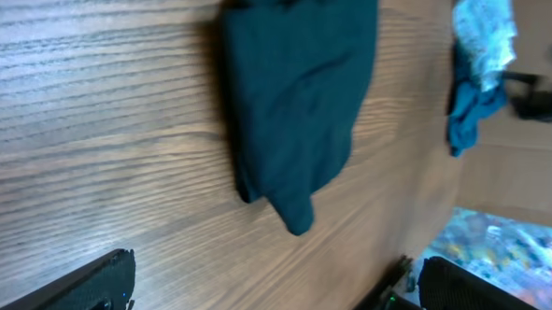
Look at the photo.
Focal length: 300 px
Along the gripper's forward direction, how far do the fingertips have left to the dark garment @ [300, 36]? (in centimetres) 16.6 cm forward.
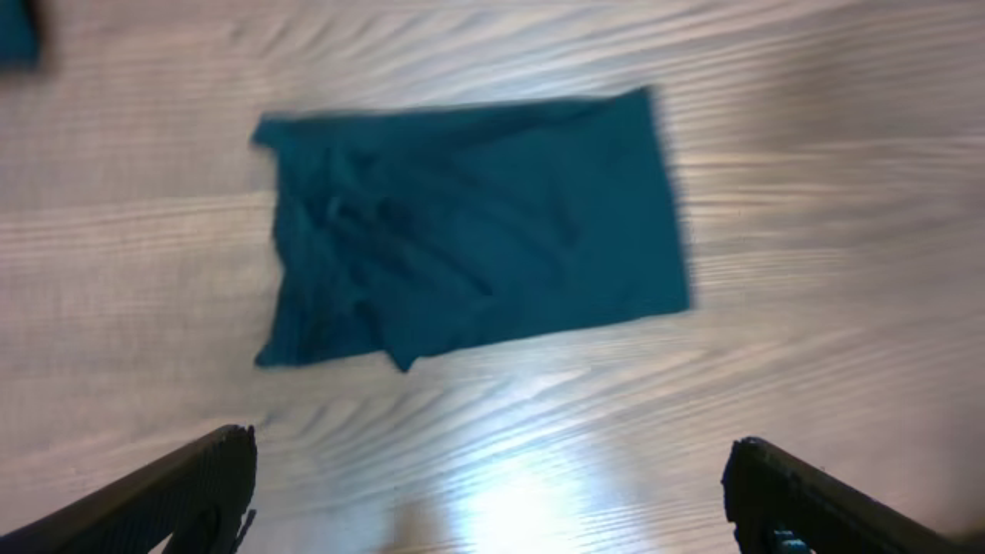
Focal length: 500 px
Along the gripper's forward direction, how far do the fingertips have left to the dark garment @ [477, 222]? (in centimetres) 28.6 cm forward.
